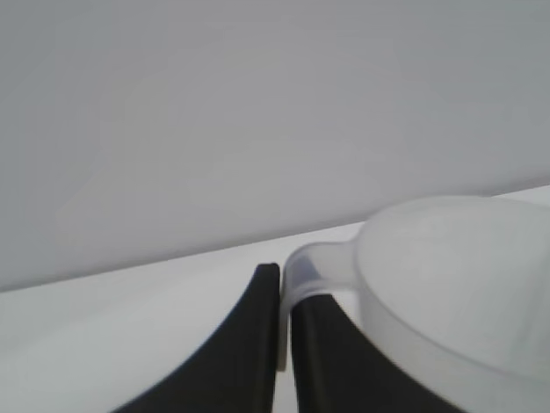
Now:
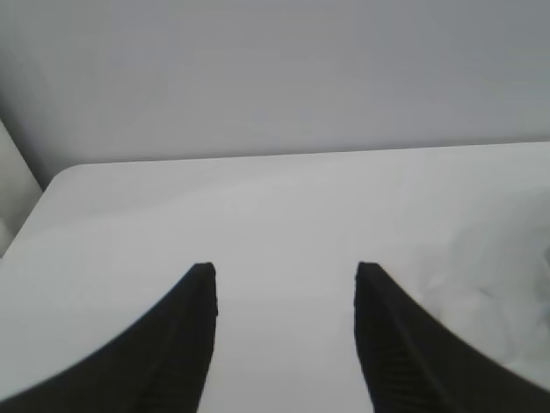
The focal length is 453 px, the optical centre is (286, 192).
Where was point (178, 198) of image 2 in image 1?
[13, 352]
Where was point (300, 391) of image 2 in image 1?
out of view
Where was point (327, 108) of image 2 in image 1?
[223, 186]
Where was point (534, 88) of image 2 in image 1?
[503, 117]
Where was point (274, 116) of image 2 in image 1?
[152, 208]
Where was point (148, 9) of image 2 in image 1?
out of view
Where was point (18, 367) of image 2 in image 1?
out of view
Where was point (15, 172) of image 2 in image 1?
out of view
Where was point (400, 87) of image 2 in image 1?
[316, 143]
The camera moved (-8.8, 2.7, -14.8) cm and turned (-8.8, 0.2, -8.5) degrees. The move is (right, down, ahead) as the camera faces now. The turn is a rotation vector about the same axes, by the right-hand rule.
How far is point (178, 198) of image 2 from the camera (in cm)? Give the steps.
Same point in image 1: (13, 352)
Lens distortion: small
Corrected for the turn = (13, 352) rotated by (8.8, -0.2, 8.5) degrees = (5, 238)
Shift in x = 5 - 178 = -173 px
Pixels from centre = 5 - 286 = -281 px
Depth = (focal length × move right - pixels from centre × move ahead) / shift = (453 × (-8.8) - (-281) × (-14.8)) / (-173) = (-3986.4 - 4158.8) / (-173) = -8145.2 / (-173) = 47.1 cm
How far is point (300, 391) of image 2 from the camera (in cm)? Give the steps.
Same point in image 1: out of view, so can't triangulate
Depth by eye ≈ 31.1 cm
